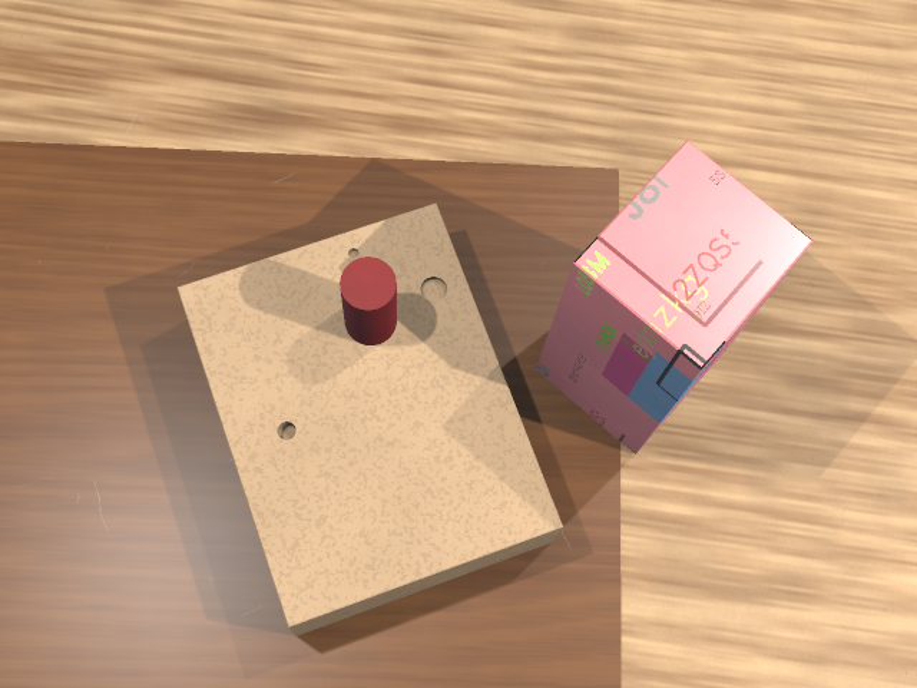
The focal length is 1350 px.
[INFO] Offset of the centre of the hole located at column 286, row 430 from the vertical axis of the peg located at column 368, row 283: 6 centimeters
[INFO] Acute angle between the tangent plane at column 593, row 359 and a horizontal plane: 90°
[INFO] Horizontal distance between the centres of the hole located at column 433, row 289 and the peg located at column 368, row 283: 3 centimeters
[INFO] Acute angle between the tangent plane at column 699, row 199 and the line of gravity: 90°
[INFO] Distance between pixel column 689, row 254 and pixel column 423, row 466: 16 centimeters
